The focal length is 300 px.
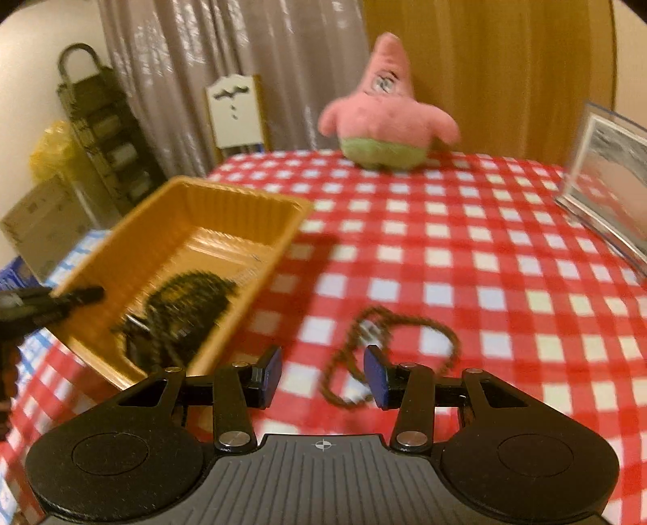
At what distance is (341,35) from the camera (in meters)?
1.017

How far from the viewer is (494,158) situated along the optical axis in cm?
47.8

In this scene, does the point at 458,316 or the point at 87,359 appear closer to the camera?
the point at 87,359

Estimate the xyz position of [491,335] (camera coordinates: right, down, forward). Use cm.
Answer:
(14.5, 4.9, 23.0)

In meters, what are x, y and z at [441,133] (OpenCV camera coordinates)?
(0.186, -0.232, 0.415)

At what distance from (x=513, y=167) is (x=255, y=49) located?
1.348m

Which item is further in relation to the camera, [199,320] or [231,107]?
[231,107]

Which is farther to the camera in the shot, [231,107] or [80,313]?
[231,107]

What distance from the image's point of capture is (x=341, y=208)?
420 millimetres

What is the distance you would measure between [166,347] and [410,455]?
0.234 m

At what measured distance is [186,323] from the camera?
258 mm

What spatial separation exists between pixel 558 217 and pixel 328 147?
1296 mm

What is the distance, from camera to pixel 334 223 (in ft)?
1.290

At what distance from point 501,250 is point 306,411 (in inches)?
10.63

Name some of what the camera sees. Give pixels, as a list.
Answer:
- brown bead bracelet (404, 322)

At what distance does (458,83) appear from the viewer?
1.380 feet

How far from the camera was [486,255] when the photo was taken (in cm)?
30.4

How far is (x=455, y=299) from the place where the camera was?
0.268 meters
